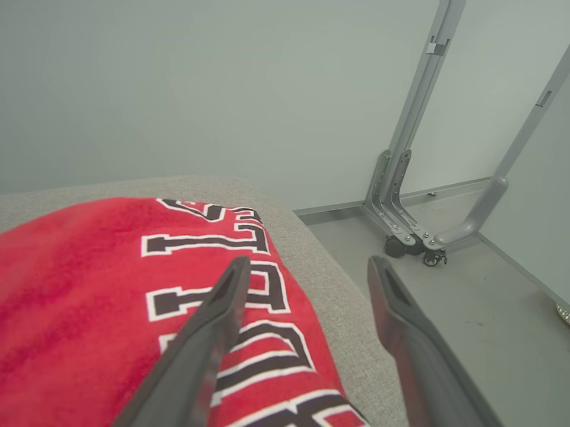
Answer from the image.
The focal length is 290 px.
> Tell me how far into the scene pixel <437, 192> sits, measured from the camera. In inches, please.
From the lens, pixel <437, 192> is about 41.0 inches away.
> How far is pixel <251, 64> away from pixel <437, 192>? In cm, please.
Measured point to point, pixel <251, 64> and pixel <437, 192> are 80.6 centimeters apart.
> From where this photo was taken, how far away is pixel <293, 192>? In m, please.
Measured from the camera, pixel <293, 192> is 0.773 meters away.
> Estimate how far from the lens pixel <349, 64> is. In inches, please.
Pixel <349, 64> is at a depth of 24.7 inches.
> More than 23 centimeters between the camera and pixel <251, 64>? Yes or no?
Yes
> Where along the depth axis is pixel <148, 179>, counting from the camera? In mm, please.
In camera coordinates, pixel <148, 179> has a depth of 319 millimeters.
